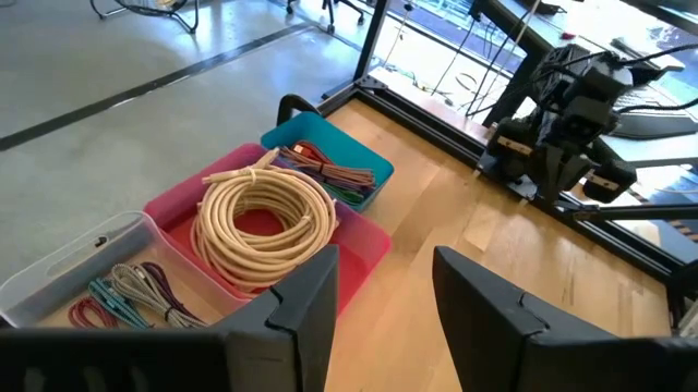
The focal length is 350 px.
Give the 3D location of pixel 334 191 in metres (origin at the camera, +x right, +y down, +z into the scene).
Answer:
(-0.028, -0.013, 0.546)

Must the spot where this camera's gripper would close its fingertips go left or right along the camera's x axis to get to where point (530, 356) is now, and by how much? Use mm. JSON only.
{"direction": "right", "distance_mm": 19}

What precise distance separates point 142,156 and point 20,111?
0.574 m

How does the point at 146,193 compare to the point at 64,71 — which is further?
the point at 64,71

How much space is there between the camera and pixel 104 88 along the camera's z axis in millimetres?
1789

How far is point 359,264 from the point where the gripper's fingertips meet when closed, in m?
0.403

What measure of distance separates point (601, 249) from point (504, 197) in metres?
0.207

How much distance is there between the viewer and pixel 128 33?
7.043ft

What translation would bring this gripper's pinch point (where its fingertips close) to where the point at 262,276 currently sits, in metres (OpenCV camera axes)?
(-0.106, 0.063, 0.266)

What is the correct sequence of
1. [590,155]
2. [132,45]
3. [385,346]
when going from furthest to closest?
[132,45] > [590,155] > [385,346]

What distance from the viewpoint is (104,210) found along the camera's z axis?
4.450 ft

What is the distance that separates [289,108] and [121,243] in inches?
15.45

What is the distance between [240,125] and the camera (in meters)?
1.875

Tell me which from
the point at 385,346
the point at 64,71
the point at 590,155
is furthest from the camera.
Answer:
the point at 64,71

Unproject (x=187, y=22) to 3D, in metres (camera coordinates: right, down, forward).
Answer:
(-1.134, -1.218, 2.402)

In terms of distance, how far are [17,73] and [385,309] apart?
220.7 centimetres

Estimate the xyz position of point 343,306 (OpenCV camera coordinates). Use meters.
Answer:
(-0.012, 0.138, 0.454)

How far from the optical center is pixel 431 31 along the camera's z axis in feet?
10.714

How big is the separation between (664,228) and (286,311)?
0.964m

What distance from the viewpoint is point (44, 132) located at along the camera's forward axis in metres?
1.521

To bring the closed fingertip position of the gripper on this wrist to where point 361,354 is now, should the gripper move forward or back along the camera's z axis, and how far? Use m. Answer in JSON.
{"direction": "forward", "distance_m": 0.318}

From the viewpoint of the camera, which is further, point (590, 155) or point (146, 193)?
point (146, 193)

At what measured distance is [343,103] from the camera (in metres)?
0.746

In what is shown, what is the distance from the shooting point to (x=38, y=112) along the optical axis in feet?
5.189

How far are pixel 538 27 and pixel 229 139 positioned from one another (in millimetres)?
1408

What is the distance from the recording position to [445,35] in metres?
3.269
